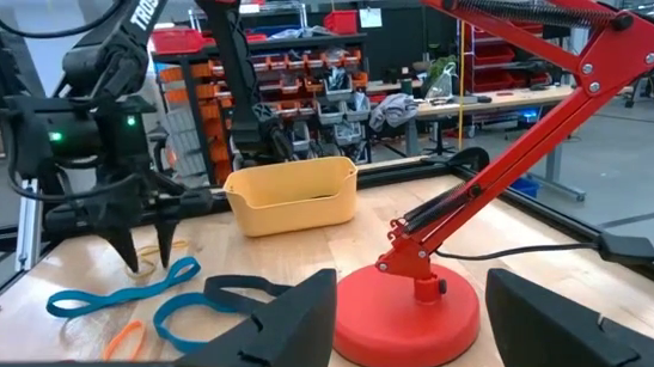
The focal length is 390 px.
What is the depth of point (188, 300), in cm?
43.1
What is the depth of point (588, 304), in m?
0.37
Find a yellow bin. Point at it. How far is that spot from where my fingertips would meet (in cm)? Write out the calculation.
Where the fingertips would meet: pixel (410, 282), depth ≈ 10.9 cm
Yellow bin: pixel (287, 190), depth ≈ 69.2 cm
Ahead = object depth − fingertip depth = 69.2 − 10.9 = 58.3 cm
Right of the fingertips ≈ -16.2 cm
Down from the fingertips ≈ -6.5 cm
Straight-line distance = √(ahead² + right² + down²) = √(58.3² + (-16.2)² + (-6.5)²) = 60.9 cm
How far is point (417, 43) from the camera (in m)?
3.48
